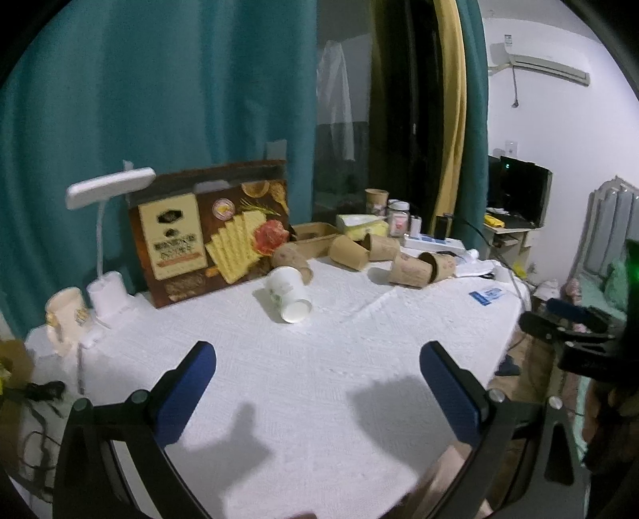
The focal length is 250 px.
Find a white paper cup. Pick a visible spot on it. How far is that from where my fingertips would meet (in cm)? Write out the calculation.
Where the fingertips would meet: pixel (316, 335), depth: about 13.1 cm
White paper cup: pixel (284, 285), depth: about 41.8 cm
Ahead = object depth - fingertip depth = 41.8 - 13.1 = 28.7 cm
Right of the fingertips: about -5.4 cm
Down from the fingertips: about -1.1 cm
Total distance = sqrt(ahead^2 + right^2 + down^2) = sqrt(28.7^2 + (-5.4)^2 + (-1.1)^2) = 29.2 cm
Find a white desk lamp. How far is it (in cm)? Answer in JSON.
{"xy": [110, 296], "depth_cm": 37.6}
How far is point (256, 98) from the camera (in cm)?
46.7
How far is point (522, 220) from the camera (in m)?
1.26
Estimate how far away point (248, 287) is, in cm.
52.2
